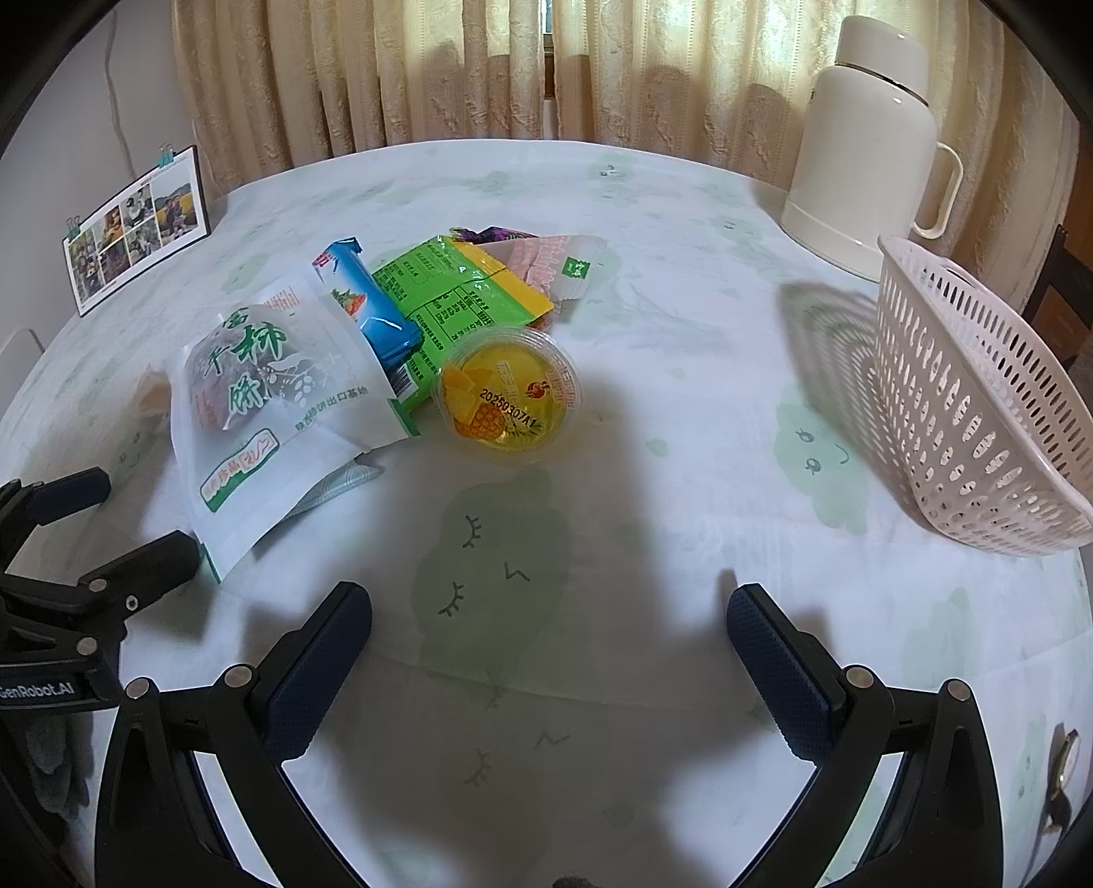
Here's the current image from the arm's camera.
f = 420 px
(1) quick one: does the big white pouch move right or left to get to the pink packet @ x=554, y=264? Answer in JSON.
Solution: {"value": "right"}
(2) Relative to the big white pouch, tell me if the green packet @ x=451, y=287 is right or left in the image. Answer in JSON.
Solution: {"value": "right"}
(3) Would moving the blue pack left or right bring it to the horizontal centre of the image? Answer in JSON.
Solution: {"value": "right"}
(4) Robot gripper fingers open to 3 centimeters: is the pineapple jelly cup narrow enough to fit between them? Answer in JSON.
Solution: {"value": false}
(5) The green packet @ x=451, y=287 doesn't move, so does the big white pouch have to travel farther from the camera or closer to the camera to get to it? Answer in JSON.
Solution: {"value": "farther"}
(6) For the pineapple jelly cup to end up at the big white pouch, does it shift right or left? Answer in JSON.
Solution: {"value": "left"}
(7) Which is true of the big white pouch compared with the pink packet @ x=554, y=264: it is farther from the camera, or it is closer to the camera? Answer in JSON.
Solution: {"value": "closer"}
